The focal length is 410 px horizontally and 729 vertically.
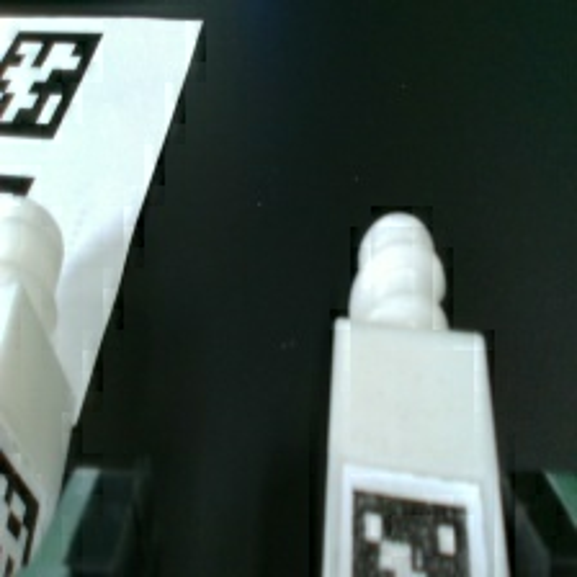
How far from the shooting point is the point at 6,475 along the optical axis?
0.094 meters

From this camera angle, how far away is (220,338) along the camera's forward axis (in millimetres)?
131

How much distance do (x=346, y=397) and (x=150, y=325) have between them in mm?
76

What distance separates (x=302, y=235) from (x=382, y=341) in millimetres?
60

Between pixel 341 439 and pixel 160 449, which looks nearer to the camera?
pixel 341 439

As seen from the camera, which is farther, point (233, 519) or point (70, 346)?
point (70, 346)

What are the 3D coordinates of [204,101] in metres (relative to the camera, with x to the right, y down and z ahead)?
(-0.039, -0.046, 0.182)

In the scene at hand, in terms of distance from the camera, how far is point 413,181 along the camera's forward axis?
15.3cm

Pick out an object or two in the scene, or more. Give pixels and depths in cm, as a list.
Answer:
- marker board [99,142]: 17.5 cm
- leg [413,387]: 8.5 cm

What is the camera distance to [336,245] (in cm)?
14.3

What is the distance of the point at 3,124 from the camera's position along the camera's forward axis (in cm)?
18.4

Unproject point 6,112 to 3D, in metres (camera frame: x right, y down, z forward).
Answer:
(-0.132, -0.045, 0.188)

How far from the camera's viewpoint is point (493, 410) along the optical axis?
115mm

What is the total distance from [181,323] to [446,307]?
86 mm

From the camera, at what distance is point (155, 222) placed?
15.3 cm

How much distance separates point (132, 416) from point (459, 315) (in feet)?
0.333

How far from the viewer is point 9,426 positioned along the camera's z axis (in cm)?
9.5

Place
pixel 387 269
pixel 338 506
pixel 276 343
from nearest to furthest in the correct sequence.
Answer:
pixel 338 506 → pixel 387 269 → pixel 276 343
